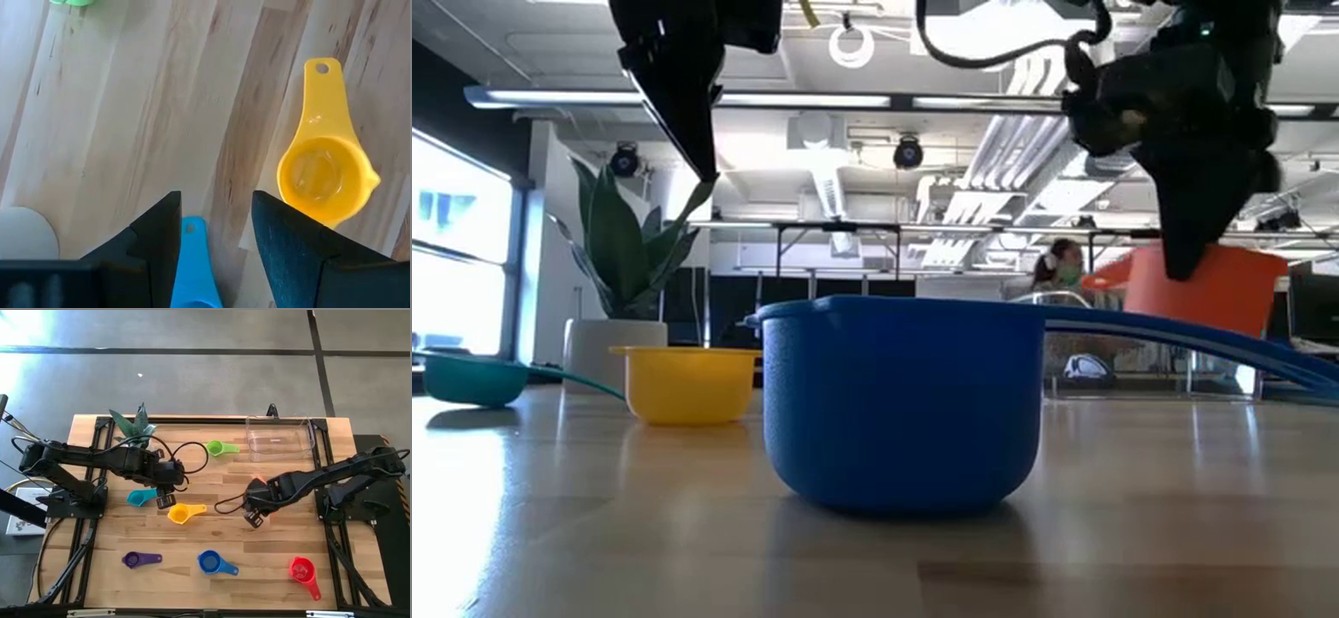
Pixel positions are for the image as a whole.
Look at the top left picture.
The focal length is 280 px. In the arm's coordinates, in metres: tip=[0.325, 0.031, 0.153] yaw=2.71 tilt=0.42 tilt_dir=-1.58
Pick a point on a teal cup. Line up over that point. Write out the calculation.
Teal cup: at (193, 265)
Where the gripper would land: (236, 182)
Gap right in the image ≈ -0.039 m
Gap up in the image ≈ -0.076 m
Image right, in the arm's axes = (cos(yaw), sin(yaw)) = (cos(2.71), sin(2.71)) = (-0.908, 0.418)
Image up, in the arm's axes = (-sin(yaw), cos(yaw)) = (-0.418, -0.908)
Move = gap right × image right + gap up × image up = -0.039 × (-0.908, 0.418) + (-0.076) × (-0.418, -0.908) = (0.067, 0.053) m
Target = tip + move = (0.325, 0.031) + (0.067, 0.053) = (0.392, 0.084) m
Length of the move = √(0.067² + 0.053²) = 0.085 m
Already lined up (within 0.02 m)? 0.085 ≥ 0.02, so no
